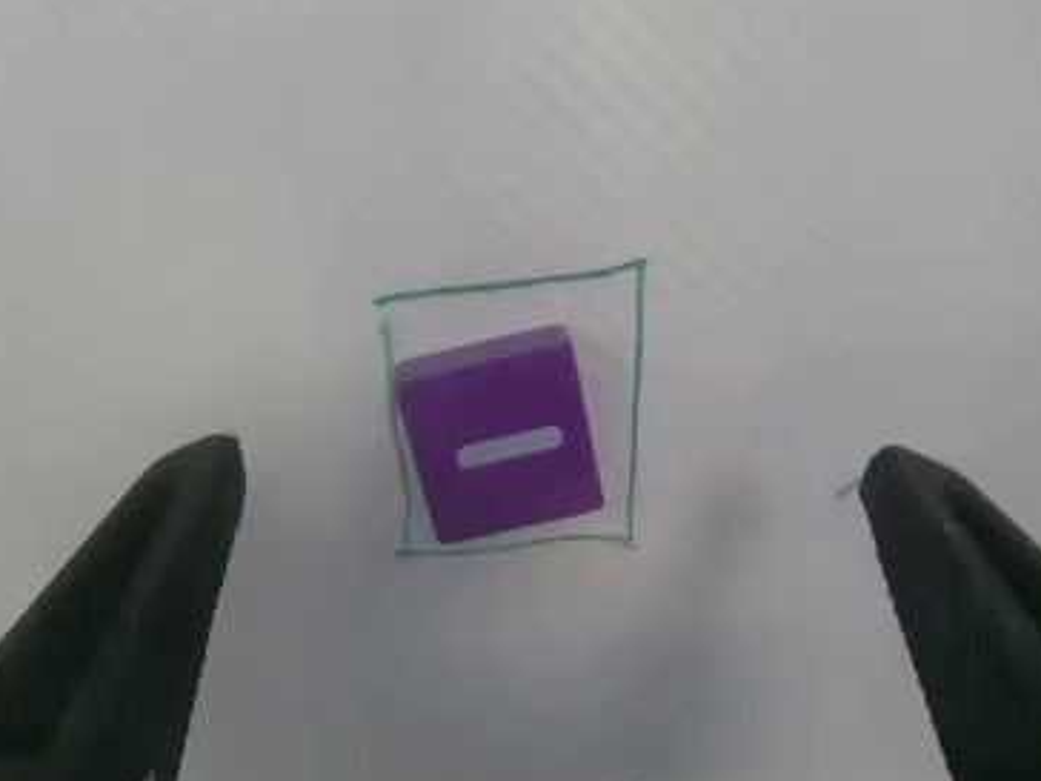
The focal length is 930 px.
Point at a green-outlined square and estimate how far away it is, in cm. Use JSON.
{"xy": [636, 264], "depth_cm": 15.9}
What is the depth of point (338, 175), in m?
0.152
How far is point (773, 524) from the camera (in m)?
0.179
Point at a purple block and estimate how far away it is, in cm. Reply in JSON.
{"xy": [490, 393], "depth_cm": 15.3}
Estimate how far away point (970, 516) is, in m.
0.112
